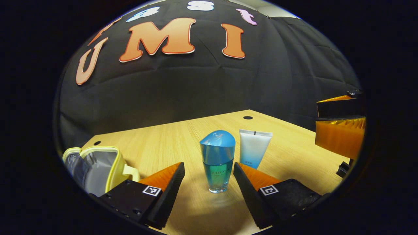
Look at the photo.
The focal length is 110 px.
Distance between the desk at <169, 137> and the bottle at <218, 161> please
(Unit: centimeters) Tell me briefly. Around 31.2 cm, point to point.
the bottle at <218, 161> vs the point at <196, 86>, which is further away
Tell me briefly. The point at <196, 86>.
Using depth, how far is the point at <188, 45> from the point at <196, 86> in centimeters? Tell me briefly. About 25.3 cm, straight-line.
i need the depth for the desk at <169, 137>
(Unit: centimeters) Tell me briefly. About 37.0 cm from the camera.
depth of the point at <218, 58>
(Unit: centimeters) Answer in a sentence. It's 45.4 cm away.
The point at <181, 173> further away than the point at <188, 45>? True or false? false
